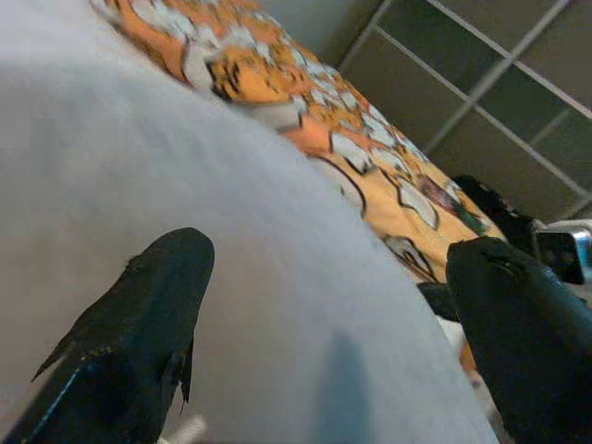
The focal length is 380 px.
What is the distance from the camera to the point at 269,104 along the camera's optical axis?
0.583 metres

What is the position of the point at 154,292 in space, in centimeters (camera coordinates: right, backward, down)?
(-2.6, -7.0, 1.3)

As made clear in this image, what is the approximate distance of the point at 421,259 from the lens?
579 millimetres

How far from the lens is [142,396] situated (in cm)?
6.5

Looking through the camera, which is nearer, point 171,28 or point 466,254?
point 466,254

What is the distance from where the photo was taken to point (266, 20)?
42.40 inches

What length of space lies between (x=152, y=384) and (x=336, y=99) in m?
0.927

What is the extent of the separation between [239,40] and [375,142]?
14.84 inches

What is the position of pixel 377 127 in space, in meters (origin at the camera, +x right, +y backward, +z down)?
(0.208, -0.996, -0.254)

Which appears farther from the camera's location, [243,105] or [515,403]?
[243,105]

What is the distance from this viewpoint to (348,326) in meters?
0.135

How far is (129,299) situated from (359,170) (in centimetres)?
55.1

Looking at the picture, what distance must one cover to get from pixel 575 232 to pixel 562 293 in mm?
254

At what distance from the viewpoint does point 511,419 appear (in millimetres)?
72

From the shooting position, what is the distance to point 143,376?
0.064 metres

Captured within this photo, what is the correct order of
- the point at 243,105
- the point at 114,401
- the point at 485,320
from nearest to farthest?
the point at 114,401 → the point at 485,320 → the point at 243,105

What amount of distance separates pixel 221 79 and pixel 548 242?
1.576 ft

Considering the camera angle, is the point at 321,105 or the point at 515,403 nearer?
the point at 515,403

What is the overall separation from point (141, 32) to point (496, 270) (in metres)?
0.658

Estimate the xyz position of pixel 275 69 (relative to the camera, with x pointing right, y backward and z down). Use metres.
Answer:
(-0.051, -0.831, -0.338)

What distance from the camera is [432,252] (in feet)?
1.874

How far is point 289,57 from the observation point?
0.942 meters

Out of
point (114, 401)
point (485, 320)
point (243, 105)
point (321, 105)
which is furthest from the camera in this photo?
point (321, 105)
